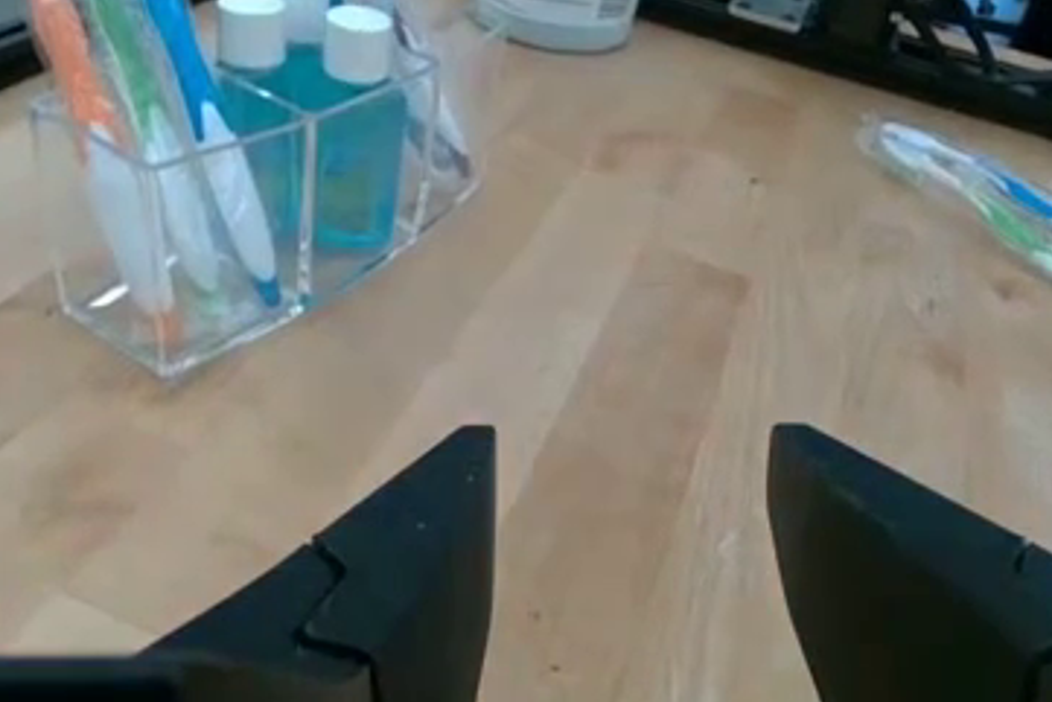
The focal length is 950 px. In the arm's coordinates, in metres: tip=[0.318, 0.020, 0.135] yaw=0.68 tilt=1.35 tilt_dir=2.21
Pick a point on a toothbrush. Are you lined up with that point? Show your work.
Toothbrush: at (231, 161)
Going straight down, the gripper lands: below the picture
Gap right in the picture ~ -0.095 m
Gap up in the picture ~ 0.182 m
Picture right, in the arm's axes = (cos(yaw), sin(yaw)) = (cos(0.68), sin(0.68)) = (0.778, 0.629)
Picture up, in the arm's axes = (-sin(yaw), cos(yaw)) = (-0.629, 0.778)
Move = gap right * picture right + gap up * picture up = -0.095 * (0.778, 0.629) + 0.182 * (-0.629, 0.778) = (-0.188, 0.082) m
Target = tip + move = (0.318, 0.020) + (-0.188, 0.082) = (0.130, 0.102) m
Distance to move = sqrt((-0.188)**2 + 0.082**2) = 0.205 m
Lined up (within 0.02 m)? 0.205 >= 0.02, so no
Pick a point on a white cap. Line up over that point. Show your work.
White cap: at (362, 36)
Going straight down, the gripper lands: below the picture
Gap right in the picture ~ -0.066 m
Gap up in the picture ~ 0.231 m
Picture right, in the arm's axes = (cos(yaw), sin(yaw)) = (cos(0.68), sin(0.68)) = (0.778, 0.629)
Picture up, in the arm's axes = (-sin(yaw), cos(yaw)) = (-0.629, 0.778)
Move = gap right * picture right + gap up * picture up = -0.066 * (0.778, 0.629) + 0.231 * (-0.629, 0.778) = (-0.197, 0.138) m
Target = tip + move = (0.318, 0.020) + (-0.197, 0.138) = (0.121, 0.158) m
Distance to move = sqrt((-0.197)**2 + 0.138**2) = 0.241 m
Already lined up (within 0.02 m)? 0.241 >= 0.02, so no
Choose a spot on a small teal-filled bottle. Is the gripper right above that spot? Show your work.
Small teal-filled bottle: at (362, 123)
Going straight down, the gripper lands: below the picture
Gap right in the picture ~ -0.061 m
Gap up in the picture ~ 0.222 m
Picture right, in the arm's axes = (cos(yaw), sin(yaw)) = (cos(0.68), sin(0.68)) = (0.778, 0.629)
Picture up, in the arm's axes = (-sin(yaw), cos(yaw)) = (-0.629, 0.778)
Move = gap right * picture right + gap up * picture up = -0.061 * (0.778, 0.629) + 0.222 * (-0.629, 0.778) = (-0.187, 0.134) m
Target = tip + move = (0.318, 0.020) + (-0.187, 0.134) = (0.131, 0.154) m
Distance to move = sqrt((-0.187)**2 + 0.134**2) = 0.230 m
Lined up (within 0.02 m)? 0.230 >= 0.02, so no
